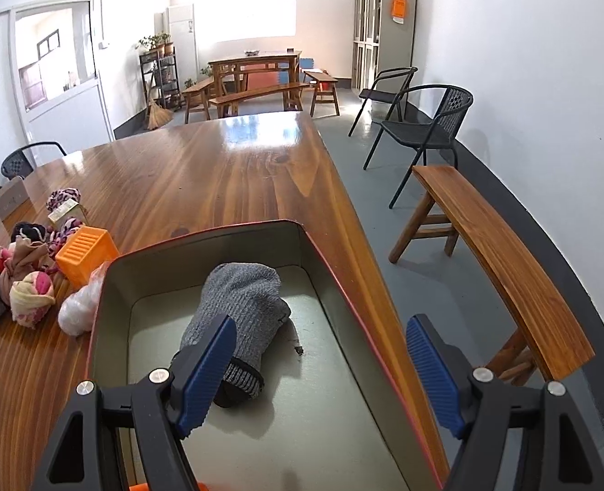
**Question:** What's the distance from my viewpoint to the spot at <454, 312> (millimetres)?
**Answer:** 1048 mm

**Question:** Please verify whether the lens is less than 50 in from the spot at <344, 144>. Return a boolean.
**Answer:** false

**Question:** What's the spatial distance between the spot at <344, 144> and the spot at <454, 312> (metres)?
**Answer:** 1.760 m

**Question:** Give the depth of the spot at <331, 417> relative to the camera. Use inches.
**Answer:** 6.5 in

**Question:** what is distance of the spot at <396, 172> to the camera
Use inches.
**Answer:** 76.8 in

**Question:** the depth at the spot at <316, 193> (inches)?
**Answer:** 14.6 in

